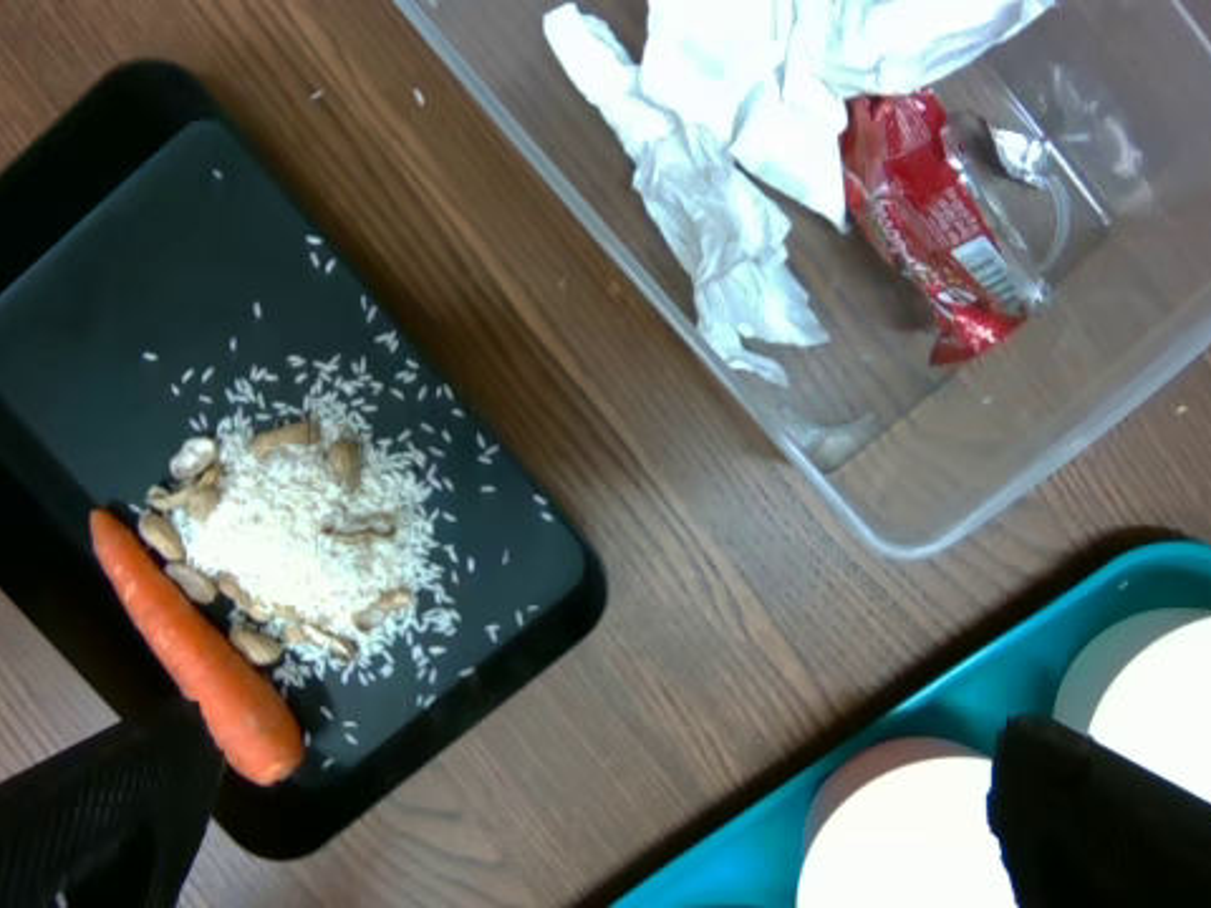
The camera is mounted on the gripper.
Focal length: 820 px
Q: With pixel x growing to the right, is the x of the carrot minus the x of the red wrapper negative or positive?
A: Negative
Q: If you flipped this picture across its vertical axis, on which side of the carrot would the red wrapper be: right or left?
A: Left
Q: If this photo were flipped upside down, would the carrot appear below the red wrapper?
A: No
